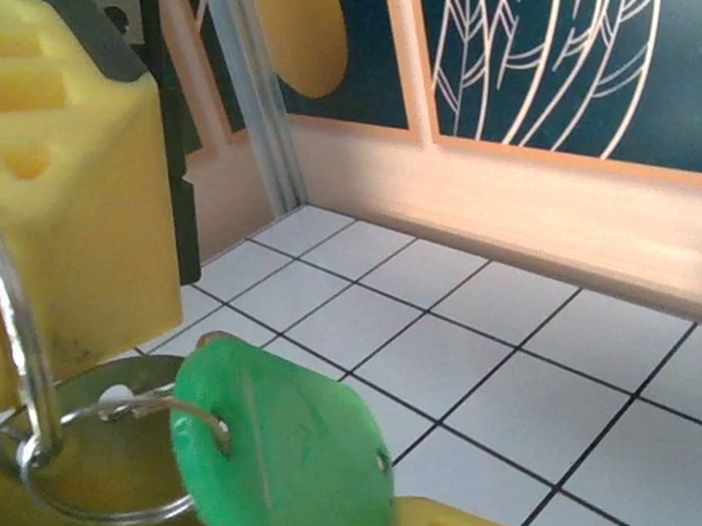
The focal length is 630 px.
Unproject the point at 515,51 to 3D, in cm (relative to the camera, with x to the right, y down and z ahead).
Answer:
(13.8, -17.6, 53.6)

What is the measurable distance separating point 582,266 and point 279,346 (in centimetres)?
29.3

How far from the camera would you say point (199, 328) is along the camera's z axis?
0.64 m

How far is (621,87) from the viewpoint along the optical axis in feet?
1.58

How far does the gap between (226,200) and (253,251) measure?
107 millimetres

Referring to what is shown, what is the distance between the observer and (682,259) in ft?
1.67

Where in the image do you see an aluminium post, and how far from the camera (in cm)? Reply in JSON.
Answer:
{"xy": [242, 55], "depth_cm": 78.1}

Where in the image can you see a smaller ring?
[106, 470]

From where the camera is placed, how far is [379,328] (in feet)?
1.90

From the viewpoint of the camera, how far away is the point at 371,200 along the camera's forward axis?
2.548 feet

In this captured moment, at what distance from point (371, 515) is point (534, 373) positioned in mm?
433

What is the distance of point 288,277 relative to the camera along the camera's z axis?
69.3 centimetres

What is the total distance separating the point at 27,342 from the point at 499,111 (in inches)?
22.35

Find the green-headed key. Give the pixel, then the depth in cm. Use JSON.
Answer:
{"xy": [282, 446], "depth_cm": 7.4}

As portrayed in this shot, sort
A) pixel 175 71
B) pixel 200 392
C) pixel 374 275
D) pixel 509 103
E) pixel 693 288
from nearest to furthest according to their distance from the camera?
pixel 200 392 → pixel 693 288 → pixel 509 103 → pixel 374 275 → pixel 175 71

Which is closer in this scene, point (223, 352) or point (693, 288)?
point (223, 352)

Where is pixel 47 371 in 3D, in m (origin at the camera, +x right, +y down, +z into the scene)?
(-0.026, 0.009, 0.054)

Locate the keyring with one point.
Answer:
(7, 318)

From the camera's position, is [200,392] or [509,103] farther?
[509,103]

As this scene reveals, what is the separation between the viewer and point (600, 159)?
52.3 cm

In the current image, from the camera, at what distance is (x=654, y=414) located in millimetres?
426
